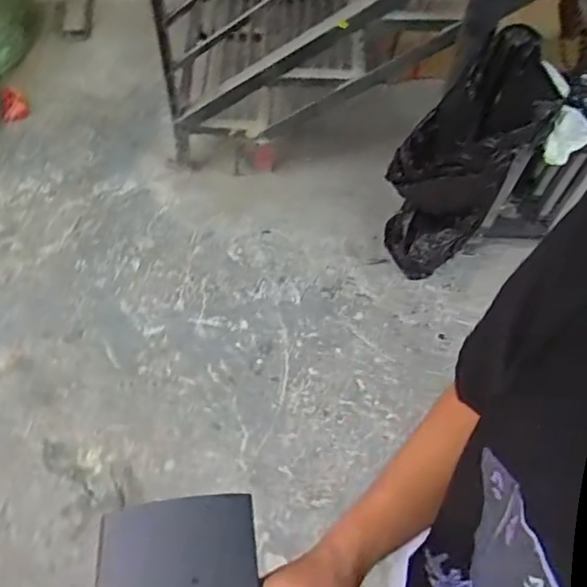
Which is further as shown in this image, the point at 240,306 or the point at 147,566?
the point at 240,306

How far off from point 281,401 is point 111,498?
0.50 m

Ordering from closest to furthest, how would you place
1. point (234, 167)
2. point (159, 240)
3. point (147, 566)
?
point (147, 566), point (159, 240), point (234, 167)

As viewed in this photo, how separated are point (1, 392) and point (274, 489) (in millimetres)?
820

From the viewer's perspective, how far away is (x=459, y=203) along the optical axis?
1581 mm

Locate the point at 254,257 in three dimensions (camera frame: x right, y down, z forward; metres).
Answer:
(-0.123, -0.113, 1.901)

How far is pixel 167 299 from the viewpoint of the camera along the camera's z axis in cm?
186.2

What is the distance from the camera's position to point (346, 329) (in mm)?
1744

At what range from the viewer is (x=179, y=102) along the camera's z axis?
74.39 inches

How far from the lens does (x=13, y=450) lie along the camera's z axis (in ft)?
5.19

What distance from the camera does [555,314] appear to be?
1.200 feet

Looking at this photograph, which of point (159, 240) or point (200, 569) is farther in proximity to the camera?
point (159, 240)

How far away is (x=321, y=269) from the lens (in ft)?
6.03

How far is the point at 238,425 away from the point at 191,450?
0.449 feet

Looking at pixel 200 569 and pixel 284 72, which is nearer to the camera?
pixel 200 569

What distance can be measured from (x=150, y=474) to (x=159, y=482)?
49 mm

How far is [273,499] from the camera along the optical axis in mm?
1510

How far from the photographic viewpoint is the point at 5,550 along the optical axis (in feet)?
4.58

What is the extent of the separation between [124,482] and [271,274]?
2.330 feet

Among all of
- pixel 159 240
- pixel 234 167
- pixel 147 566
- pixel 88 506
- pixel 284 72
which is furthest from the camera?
pixel 234 167

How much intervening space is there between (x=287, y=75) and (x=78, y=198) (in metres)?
0.87

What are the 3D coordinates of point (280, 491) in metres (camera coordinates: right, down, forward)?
(-0.033, 0.494, 1.525)

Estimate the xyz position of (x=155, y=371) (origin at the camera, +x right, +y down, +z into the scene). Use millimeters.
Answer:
(-389, 220, 1729)
